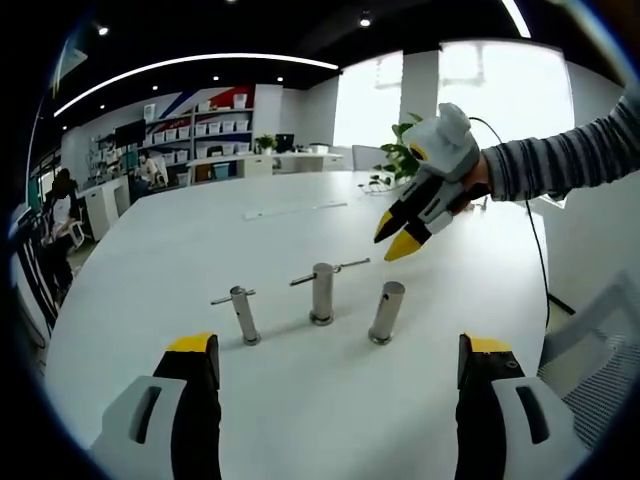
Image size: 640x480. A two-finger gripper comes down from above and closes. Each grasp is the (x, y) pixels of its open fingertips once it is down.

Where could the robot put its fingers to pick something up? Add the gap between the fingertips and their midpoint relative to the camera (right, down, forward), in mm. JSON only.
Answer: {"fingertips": [[362, 299], [413, 327]], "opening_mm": 57, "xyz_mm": [50, 63, 185]}

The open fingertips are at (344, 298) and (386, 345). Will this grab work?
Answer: No

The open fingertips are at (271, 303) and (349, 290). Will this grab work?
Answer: Yes

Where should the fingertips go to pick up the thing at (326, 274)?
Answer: [[277, 292], [354, 298]]

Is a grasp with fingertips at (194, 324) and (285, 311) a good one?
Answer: Yes

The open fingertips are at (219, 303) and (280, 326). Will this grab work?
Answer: Yes

